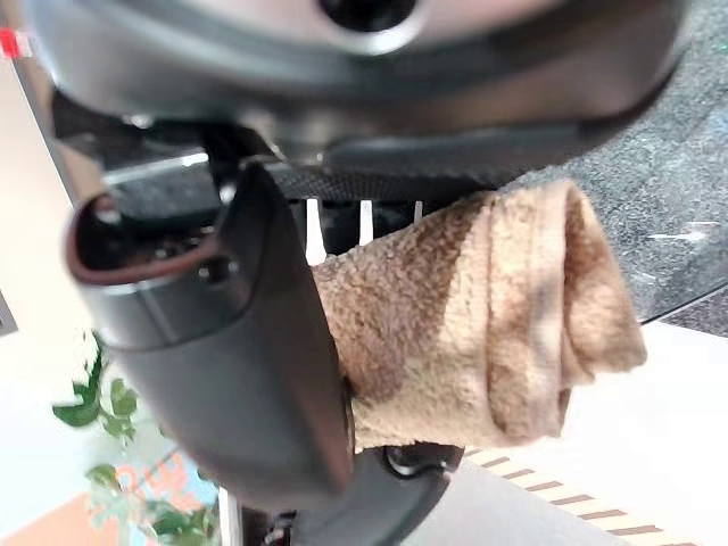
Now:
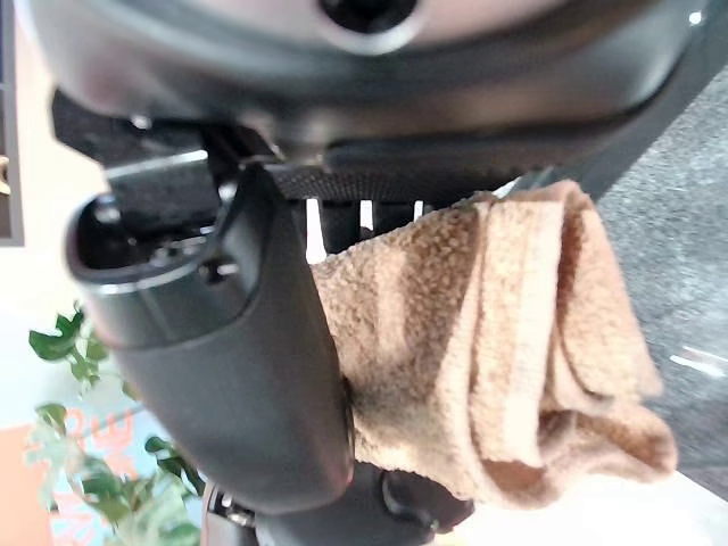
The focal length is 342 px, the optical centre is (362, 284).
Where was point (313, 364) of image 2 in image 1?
on the gripper
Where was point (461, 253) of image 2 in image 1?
moved
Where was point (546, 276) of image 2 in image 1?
moved
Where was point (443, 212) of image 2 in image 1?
on the gripper
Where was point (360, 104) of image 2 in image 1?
on the gripper
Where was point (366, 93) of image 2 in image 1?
on the gripper
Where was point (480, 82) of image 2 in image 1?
on the gripper
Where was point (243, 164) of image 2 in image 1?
on the gripper
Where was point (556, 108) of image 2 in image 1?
on the gripper
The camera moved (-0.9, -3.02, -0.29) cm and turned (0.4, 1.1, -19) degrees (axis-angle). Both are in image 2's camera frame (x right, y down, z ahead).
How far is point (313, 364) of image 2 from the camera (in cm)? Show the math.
Match in image 1: it moves with the camera, so can't triangulate
Depth by eye ≈ 8.2 cm
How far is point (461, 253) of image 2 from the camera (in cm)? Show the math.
Match in image 1: it moved, so can't triangulate
Depth by eye ≈ 9.6 cm
